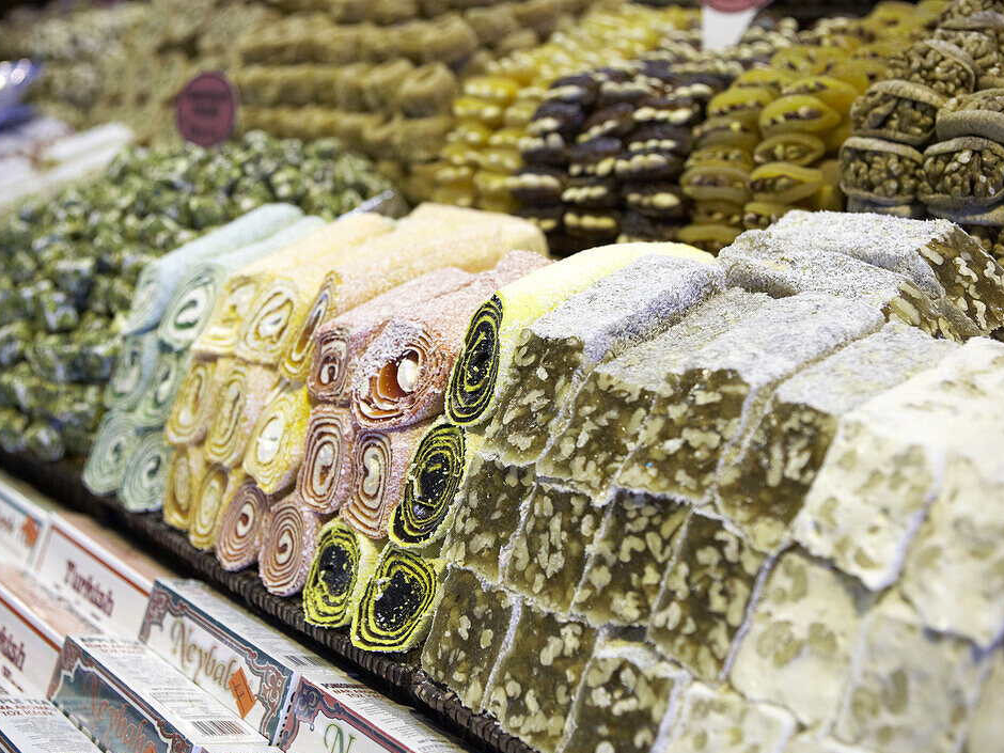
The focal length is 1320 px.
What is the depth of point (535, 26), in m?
1.07
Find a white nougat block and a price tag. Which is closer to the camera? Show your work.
White nougat block: at (801, 639), depth ≈ 45.7 cm
Price tag: at (206, 109), depth ≈ 103.8 cm
Depths: 45.7 < 103.8
Closer: white nougat block
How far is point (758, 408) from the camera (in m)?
0.49
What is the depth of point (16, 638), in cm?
68.6
